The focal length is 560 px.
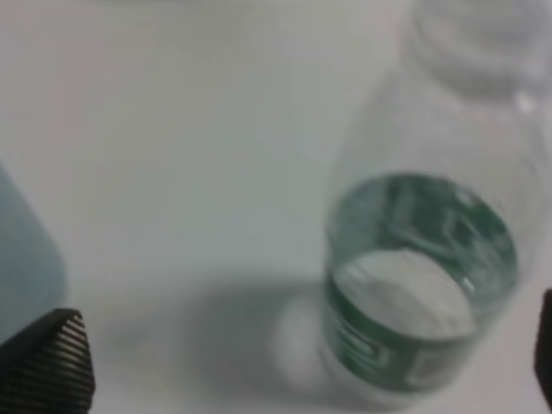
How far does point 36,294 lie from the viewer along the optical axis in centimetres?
24.5

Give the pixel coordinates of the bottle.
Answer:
[423,263]

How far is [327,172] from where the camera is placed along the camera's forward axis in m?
0.293

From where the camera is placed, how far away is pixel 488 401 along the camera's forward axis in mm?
218

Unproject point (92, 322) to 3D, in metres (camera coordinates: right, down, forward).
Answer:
(-0.077, 0.049, 0.237)

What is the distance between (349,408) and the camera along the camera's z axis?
21.6 centimetres

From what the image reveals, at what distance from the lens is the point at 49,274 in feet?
0.823

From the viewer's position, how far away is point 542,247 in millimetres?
265

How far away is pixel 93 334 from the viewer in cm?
23.4

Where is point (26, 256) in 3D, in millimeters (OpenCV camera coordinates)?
(-111, 22, 252)

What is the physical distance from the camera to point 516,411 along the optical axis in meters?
0.216
